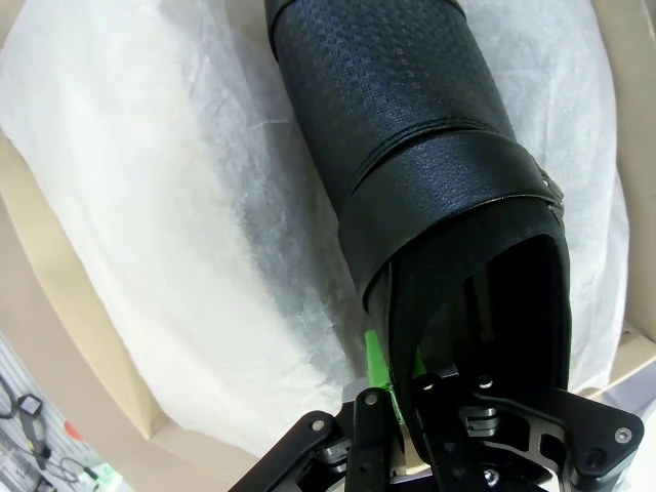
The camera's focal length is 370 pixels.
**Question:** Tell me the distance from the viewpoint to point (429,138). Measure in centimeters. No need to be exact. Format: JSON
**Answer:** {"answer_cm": 9}

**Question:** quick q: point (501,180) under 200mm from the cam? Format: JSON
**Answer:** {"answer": true}

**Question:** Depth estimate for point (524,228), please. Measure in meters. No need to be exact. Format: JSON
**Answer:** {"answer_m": 0.08}

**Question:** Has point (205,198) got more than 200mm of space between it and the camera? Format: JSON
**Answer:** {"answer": false}

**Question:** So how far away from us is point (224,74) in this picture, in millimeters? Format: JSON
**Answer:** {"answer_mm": 113}

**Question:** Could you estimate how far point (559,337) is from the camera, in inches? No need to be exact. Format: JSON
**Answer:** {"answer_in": 4}

